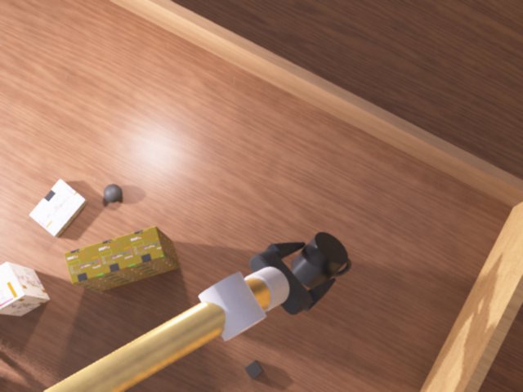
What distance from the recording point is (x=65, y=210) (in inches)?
87.47

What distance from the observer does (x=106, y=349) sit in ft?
7.264

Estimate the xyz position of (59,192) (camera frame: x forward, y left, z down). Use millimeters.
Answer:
(2227, 423, -8)

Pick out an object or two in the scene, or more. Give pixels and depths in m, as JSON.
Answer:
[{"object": "box", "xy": [59, 208], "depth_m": 2.223}]

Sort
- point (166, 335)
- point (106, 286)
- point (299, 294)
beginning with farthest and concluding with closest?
point (106, 286), point (299, 294), point (166, 335)

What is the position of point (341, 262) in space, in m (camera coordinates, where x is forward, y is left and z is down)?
(1.963, -0.148, 0.123)

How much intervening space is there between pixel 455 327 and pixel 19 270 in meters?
0.881

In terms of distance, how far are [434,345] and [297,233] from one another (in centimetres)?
36.6

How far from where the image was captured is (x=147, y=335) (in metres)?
1.700

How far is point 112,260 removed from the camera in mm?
1953

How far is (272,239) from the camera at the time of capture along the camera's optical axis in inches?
88.05

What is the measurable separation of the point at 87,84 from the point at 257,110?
1.218 feet

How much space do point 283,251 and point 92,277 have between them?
0.354 metres

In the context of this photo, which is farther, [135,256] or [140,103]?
[140,103]

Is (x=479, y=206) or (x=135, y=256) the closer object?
(x=135, y=256)

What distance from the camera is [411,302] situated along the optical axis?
7.252 feet

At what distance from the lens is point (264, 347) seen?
2.206 m

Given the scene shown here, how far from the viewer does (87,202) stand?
88.74 inches
